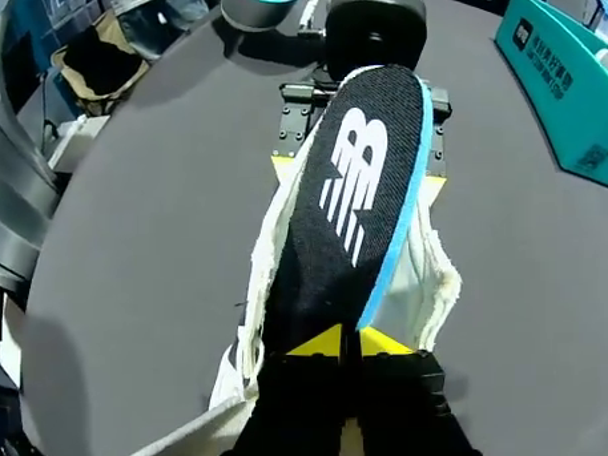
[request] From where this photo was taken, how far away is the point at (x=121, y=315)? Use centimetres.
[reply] The camera is 19.9cm from the point at (x=121, y=315).
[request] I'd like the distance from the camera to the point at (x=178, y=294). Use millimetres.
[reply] It's roughly 206mm from the lens.
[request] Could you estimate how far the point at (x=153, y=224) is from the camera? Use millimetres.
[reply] The camera is 235mm from the point at (x=153, y=224).
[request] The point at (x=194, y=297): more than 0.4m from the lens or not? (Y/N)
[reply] N
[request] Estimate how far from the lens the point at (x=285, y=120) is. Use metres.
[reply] It's 0.199m away.
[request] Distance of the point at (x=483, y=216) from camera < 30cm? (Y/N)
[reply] Y
